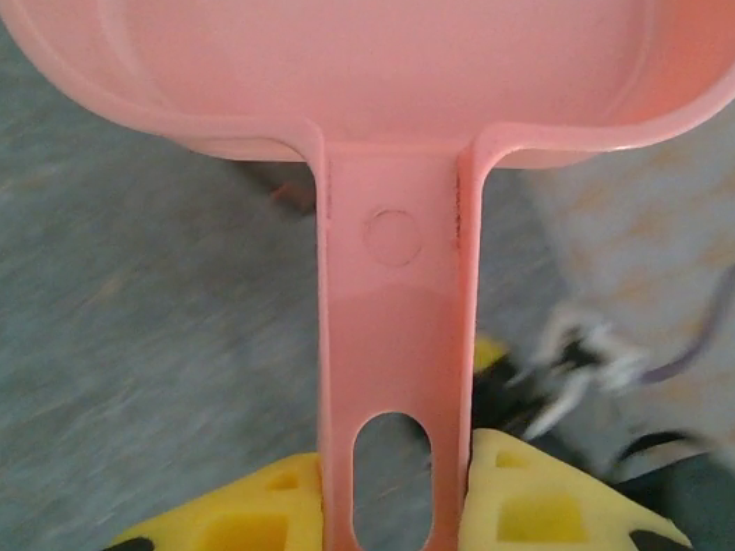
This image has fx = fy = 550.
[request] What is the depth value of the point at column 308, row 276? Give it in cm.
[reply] 51.5 centimetres
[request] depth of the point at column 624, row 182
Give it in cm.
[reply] 73.4 centimetres
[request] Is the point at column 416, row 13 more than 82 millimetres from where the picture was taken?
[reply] yes
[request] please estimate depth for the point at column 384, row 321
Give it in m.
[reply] 0.088 metres
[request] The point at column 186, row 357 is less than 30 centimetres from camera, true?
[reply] no
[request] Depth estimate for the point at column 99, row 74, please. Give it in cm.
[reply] 10.4 centimetres
